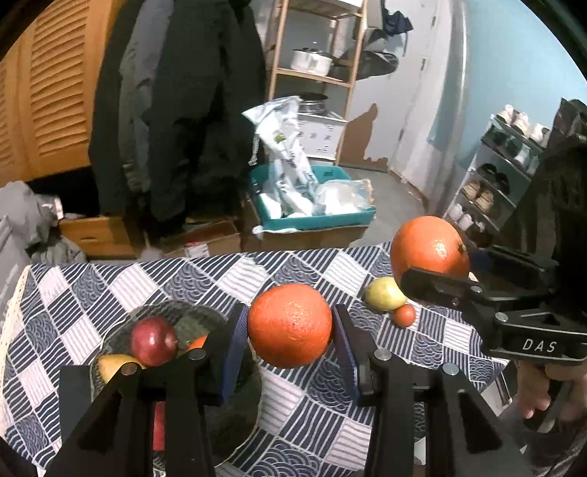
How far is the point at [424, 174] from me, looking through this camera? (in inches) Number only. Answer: 66
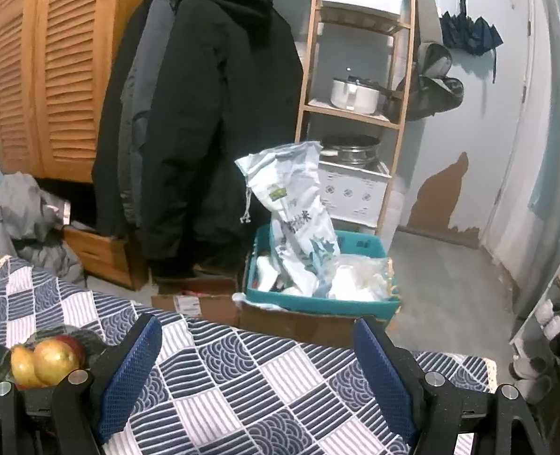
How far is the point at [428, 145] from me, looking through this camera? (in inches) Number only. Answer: 57
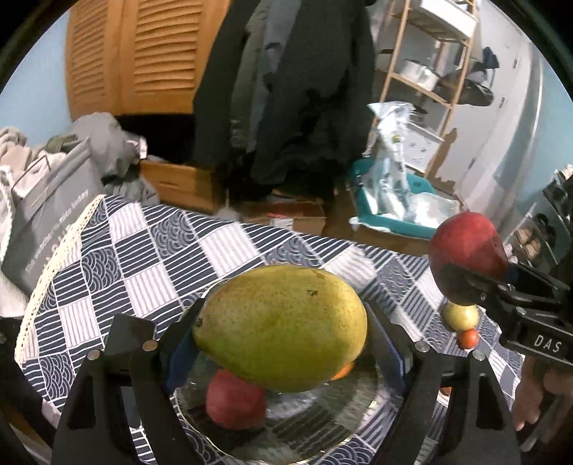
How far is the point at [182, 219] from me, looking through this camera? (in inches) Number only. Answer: 14
